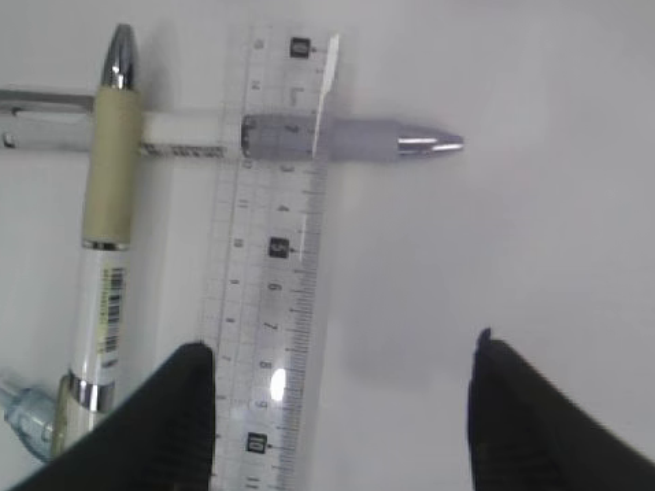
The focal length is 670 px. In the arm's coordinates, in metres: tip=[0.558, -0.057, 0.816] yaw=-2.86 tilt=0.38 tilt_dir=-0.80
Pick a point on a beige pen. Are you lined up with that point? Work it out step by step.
Beige pen: pixel (106, 222)
Spot straight below the gripper: (378, 327)
Error right in the image ~ -0.064 m
Error up in the image ~ 0.028 m
Image right, in the arm's axes = (cos(yaw), sin(yaw)) = (cos(-2.86), sin(-2.86)) = (-0.961, -0.278)
Image up, in the arm's axes = (-sin(yaw), cos(yaw)) = (0.278, -0.961)
Move = error right * image right + error up * image up = -0.064 * (-0.961, -0.278) + 0.028 * (0.278, -0.961) = (0.069, -0.009) m
Goal = tip + move = (0.558, -0.057) + (0.069, -0.009) = (0.627, -0.066) m
Length of the move = sqrt(0.069**2 + (-0.009)**2) = 0.070 m
Lined up (within 0.02 m)? 0.070 >= 0.02, so no
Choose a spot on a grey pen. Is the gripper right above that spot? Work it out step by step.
Grey pen: pixel (185, 135)
Spot straight below the gripper: (378, 327)
Error right in the image ~ -0.049 m
Error up in the image ~ 0.050 m
Image right, in the arm's axes = (cos(yaw), sin(yaw)) = (cos(-2.86), sin(-2.86)) = (-0.961, -0.278)
Image up, in the arm's axes = (-sin(yaw), cos(yaw)) = (0.278, -0.961)
Move = error right * image right + error up * image up = -0.049 * (-0.961, -0.278) + 0.050 * (0.278, -0.961) = (0.061, -0.034) m
Goal = tip + move = (0.558, -0.057) + (0.061, -0.034) = (0.619, -0.091) m
Length of the move = sqrt(0.061**2 + (-0.034)**2) = 0.070 m
Lined up (within 0.02 m)? 0.070 >= 0.02, so no
